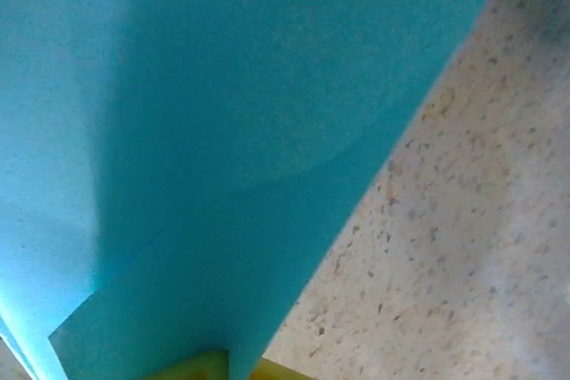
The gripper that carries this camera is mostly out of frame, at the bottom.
**Question:** Are my finger tips less than 4 inches off from the light-blue paper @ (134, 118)?
**Answer:** yes

